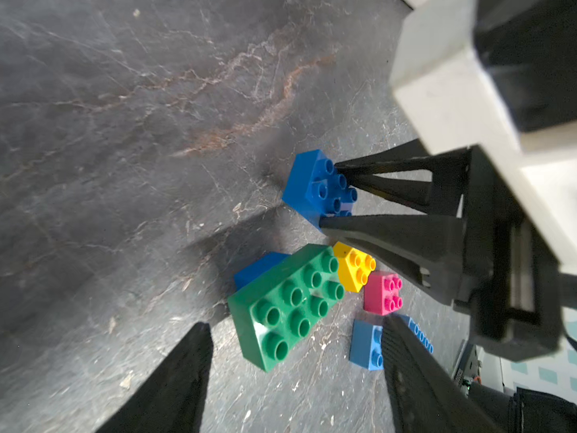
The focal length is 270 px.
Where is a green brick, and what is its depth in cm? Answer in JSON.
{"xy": [277, 307], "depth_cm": 12.3}
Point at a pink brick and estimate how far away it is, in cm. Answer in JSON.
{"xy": [383, 301], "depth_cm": 23.9}
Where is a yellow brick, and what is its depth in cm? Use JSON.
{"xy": [357, 263], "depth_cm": 20.8}
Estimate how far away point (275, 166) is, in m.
0.184
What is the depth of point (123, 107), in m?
0.121
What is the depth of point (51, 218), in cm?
10.2
